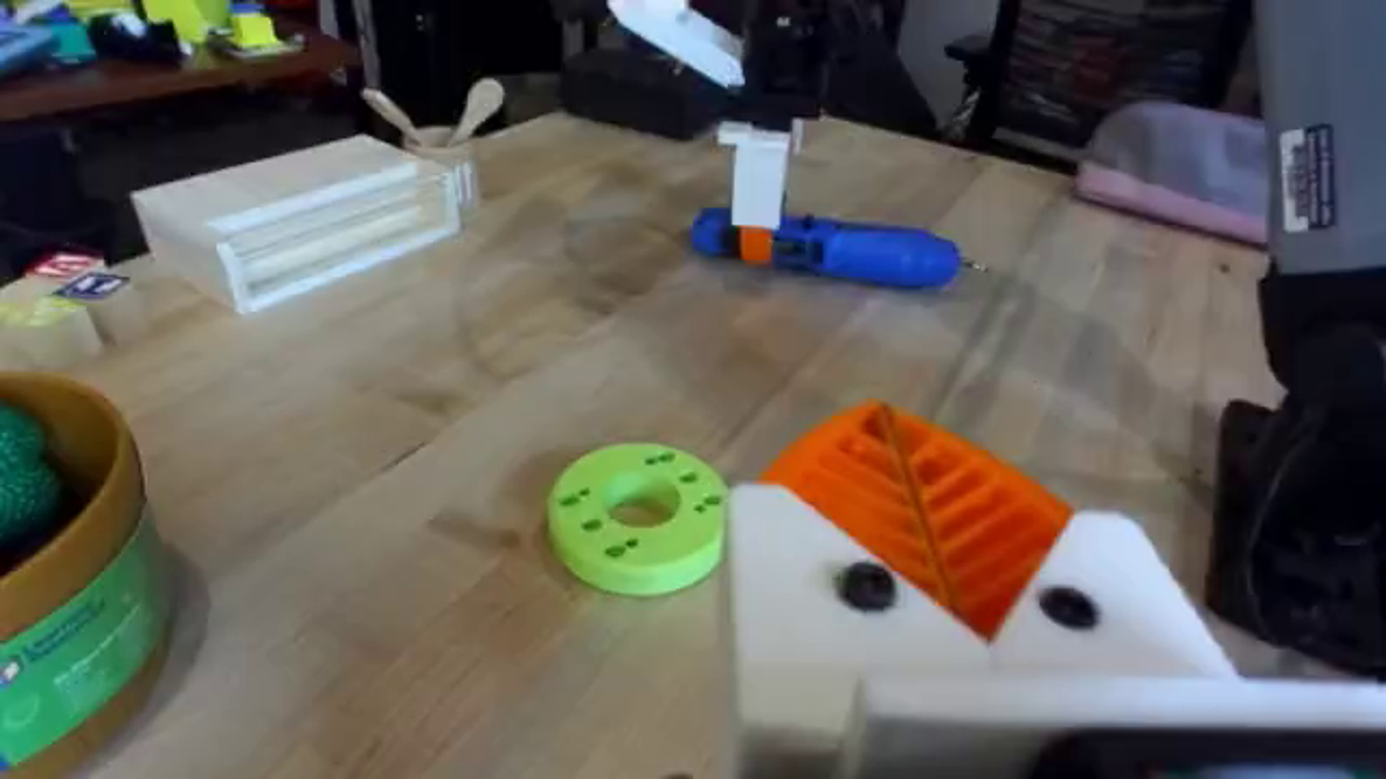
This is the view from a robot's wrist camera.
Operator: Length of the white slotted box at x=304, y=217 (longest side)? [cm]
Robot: 23.7 centimetres
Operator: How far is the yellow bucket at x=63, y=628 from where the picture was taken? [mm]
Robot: 252 millimetres
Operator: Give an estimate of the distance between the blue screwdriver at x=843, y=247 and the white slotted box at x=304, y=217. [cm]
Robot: 39.7 centimetres
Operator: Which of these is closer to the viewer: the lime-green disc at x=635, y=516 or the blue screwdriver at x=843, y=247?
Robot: the lime-green disc
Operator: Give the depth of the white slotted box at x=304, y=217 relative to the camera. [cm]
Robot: 56.4 centimetres
